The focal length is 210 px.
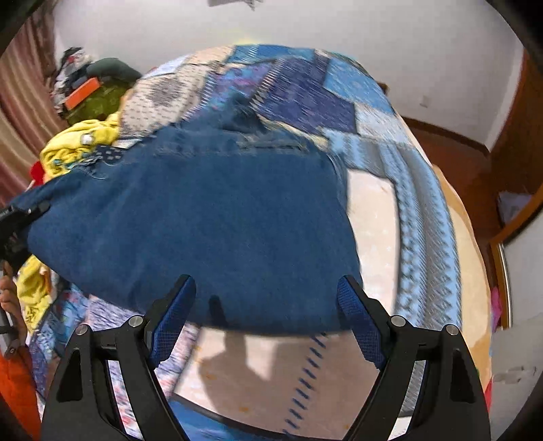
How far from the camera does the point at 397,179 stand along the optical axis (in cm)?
23.8

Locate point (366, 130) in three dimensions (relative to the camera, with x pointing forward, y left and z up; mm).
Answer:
(345, -199, 183)

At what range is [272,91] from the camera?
361mm

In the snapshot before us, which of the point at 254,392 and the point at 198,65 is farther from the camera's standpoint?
the point at 198,65

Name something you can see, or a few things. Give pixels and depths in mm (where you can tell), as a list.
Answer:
- blue patchwork quilt [356, 112]: 380 mm
- orange box [81, 93]
- striped curtain [20, 95]
- jeans [210, 217]
- pale quilt panel [271, 366]: 143 mm

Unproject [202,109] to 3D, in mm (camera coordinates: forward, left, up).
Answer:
(404, 138, 258)

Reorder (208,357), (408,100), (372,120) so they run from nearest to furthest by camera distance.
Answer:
1. (208,357)
2. (372,120)
3. (408,100)

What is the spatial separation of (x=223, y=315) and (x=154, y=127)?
49.6 centimetres

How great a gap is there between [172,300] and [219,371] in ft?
0.351

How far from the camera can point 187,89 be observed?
0.435 meters

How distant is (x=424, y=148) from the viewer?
104.2 centimetres

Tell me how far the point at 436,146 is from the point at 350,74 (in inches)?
46.16

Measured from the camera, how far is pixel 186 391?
127 millimetres

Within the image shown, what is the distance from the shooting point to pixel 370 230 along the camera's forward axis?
7.88 inches

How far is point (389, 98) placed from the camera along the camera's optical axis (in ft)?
3.489

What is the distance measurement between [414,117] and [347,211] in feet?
5.133

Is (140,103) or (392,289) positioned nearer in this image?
(392,289)

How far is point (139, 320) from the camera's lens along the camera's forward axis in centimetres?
6.8
